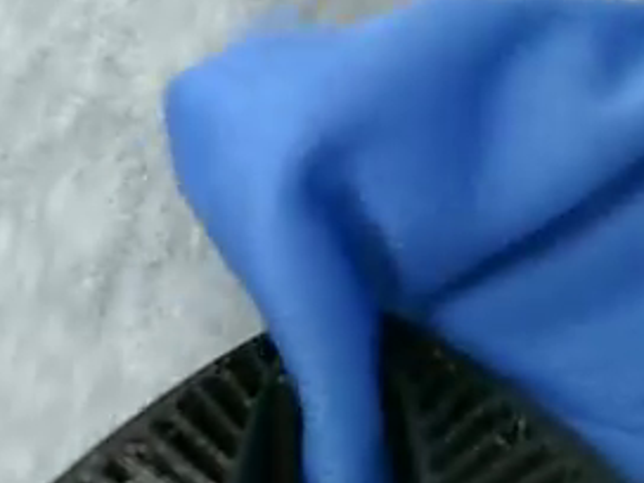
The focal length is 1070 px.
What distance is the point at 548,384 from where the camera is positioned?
13.0 centimetres

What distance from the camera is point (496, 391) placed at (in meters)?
0.114

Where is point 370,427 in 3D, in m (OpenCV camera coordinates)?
(0.006, 0.021, 0.122)

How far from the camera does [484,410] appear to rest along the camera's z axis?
11.1cm

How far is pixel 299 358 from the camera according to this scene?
0.122 meters

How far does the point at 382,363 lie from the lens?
12.5 cm

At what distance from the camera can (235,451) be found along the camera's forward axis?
0.110 m

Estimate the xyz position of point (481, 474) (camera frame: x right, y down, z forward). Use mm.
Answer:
(15, 22, 103)

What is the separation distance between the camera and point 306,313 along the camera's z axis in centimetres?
12.1

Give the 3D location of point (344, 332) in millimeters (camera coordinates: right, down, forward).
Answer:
(3, 10, 122)

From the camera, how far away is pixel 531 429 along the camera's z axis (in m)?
0.108

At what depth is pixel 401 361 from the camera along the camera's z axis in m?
0.123
